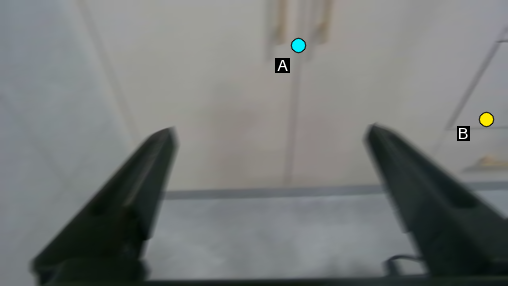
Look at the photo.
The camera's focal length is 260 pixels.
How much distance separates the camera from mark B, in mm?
The estimated depth of mark B from the camera is 621 mm.
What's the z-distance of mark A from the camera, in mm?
From where the picture was taken, mark A is about 485 mm away.
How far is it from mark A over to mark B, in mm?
Between mark A and mark B, the distance is 515 mm.
